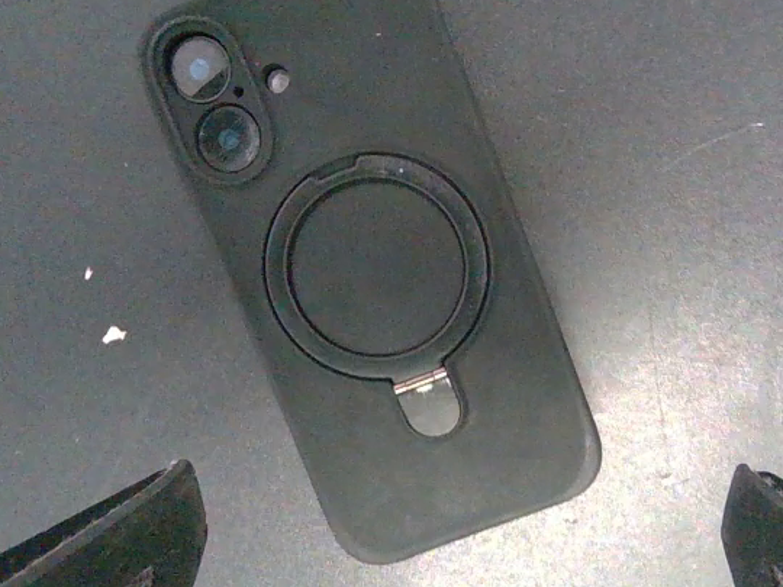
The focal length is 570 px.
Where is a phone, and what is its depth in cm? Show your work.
Location: (315, 103)
Endpoints: (243, 304), (509, 197)
Apparent size = √((509 − 243)² + (304 − 197)²) = 287 px
Real size ≈ 7.2 cm
Distance from the camera = focal length × real size ÷ apparent size = 570 × 7.2 ÷ 287 = 14.3 cm
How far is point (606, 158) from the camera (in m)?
0.15
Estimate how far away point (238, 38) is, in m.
0.14
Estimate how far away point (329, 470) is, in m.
0.15
